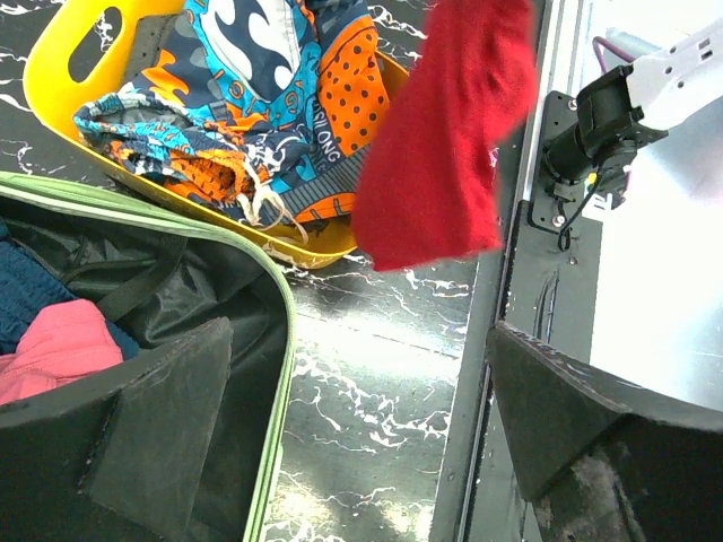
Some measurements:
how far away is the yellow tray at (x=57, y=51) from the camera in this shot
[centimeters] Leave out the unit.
36.2

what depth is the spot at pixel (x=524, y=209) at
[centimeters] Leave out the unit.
55.2

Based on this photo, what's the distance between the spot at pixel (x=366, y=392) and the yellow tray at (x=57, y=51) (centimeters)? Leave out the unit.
41.7

